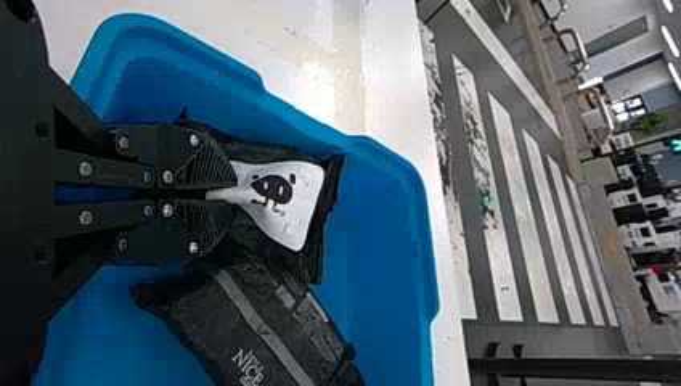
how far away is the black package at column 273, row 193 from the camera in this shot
The black package at column 273, row 193 has a depth from the camera of 0.19m.
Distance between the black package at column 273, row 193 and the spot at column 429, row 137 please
Going straight from the black package at column 273, row 193 to the spot at column 429, row 137 covers 0.37m.
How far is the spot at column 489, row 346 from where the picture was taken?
The camera sees the spot at column 489, row 346 at a depth of 2.03m.
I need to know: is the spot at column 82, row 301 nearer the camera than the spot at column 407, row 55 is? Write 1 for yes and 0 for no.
1
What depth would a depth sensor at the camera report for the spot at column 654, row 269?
The range from the camera to the spot at column 654, row 269 is 6.06m.
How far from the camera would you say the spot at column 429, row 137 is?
The depth of the spot at column 429, row 137 is 0.51m.
